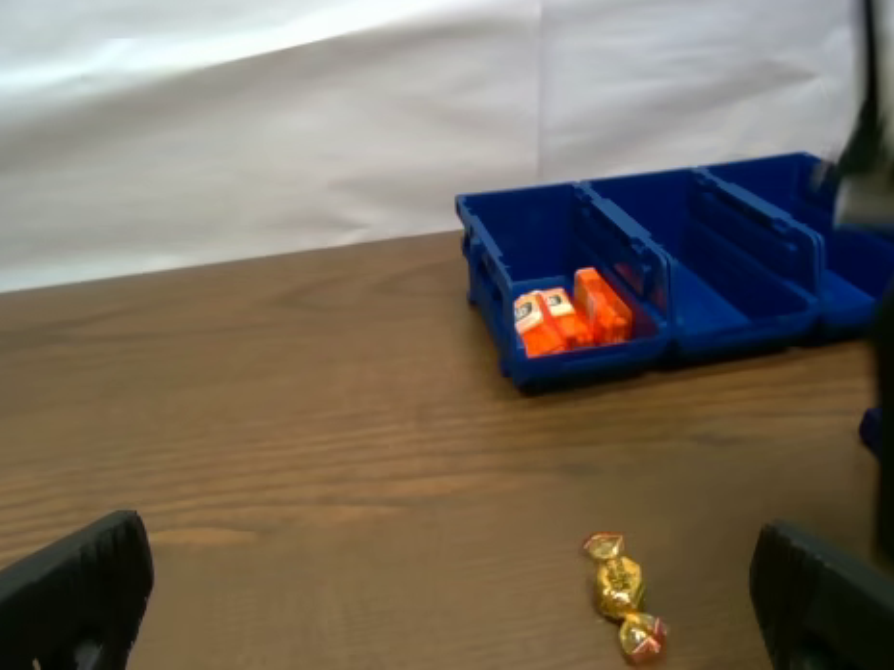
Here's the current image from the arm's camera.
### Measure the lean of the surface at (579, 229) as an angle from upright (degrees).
1°

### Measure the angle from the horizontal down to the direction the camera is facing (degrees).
33°

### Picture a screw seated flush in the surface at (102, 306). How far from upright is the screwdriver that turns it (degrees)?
0°

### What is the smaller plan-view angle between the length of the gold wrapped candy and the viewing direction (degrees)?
8°

